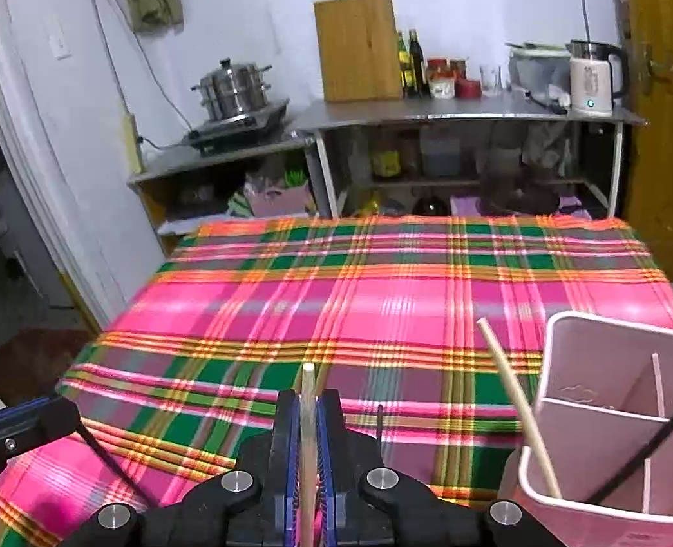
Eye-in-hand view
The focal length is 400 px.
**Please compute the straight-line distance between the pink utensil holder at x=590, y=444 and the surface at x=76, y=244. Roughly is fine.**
145 centimeters.

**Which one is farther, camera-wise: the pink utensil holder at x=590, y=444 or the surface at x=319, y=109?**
The surface at x=319, y=109.

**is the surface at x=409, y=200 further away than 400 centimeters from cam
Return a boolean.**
False

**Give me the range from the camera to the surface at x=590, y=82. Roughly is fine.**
92 centimeters.

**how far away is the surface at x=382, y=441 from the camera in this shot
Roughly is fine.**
30 centimeters.

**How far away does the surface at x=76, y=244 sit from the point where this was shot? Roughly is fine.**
116 centimeters.

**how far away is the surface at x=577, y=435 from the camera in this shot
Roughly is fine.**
16 centimeters.

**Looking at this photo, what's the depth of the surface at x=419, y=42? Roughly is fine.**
135 centimeters.

